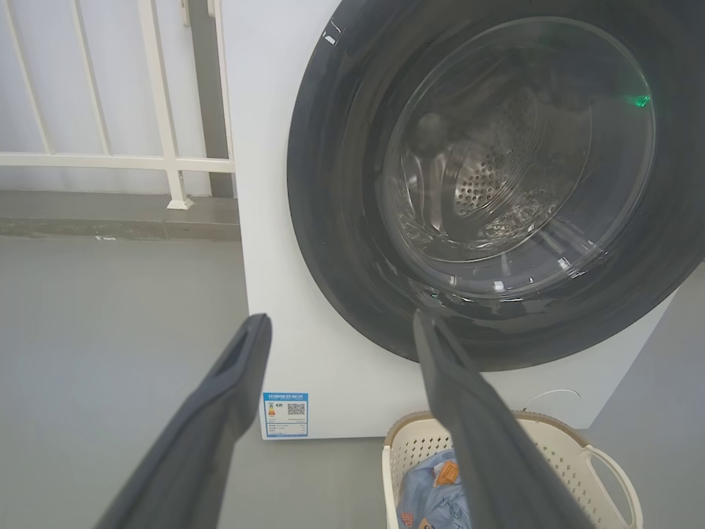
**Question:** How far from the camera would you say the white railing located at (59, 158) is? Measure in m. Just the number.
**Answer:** 0.977

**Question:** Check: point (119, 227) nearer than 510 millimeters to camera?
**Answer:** nope

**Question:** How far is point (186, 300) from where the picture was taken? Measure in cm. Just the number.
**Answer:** 86.0

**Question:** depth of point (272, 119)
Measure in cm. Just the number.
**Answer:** 33.3

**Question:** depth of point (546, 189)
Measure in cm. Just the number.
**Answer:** 44.3

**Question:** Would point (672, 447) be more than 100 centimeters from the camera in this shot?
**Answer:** nope

